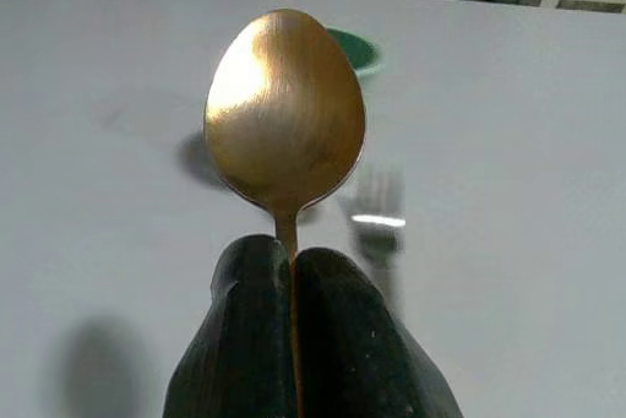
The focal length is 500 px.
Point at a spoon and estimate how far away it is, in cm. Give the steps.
Location: (286, 114)
Edges: (236, 190), (334, 40)
Size in pixels = √((334 − 236)² + (190 − 40)²) = 179 px
Physical size ≈ 4.8 cm
Distance = focal length × physical size ÷ size in pixels = 500 × 4.8 ÷ 179 = 13.4 cm
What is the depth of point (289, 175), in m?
0.13
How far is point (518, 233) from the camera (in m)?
0.29
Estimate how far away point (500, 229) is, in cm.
29.0
